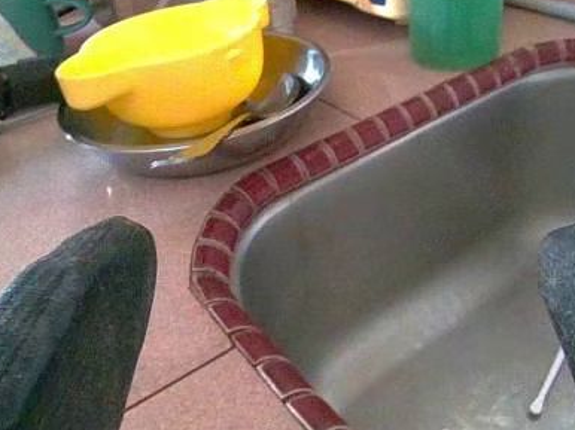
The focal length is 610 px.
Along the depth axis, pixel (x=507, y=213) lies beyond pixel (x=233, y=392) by 22.6 cm.
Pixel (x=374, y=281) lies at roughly 37.9 cm from the camera.
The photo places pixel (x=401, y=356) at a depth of 38.9 cm.
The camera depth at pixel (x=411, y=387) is 37.5 cm.
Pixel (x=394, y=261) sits 38.4 cm from the camera.
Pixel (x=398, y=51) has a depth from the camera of 41.5 cm.
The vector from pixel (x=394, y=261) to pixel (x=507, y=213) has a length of 10.7 cm.
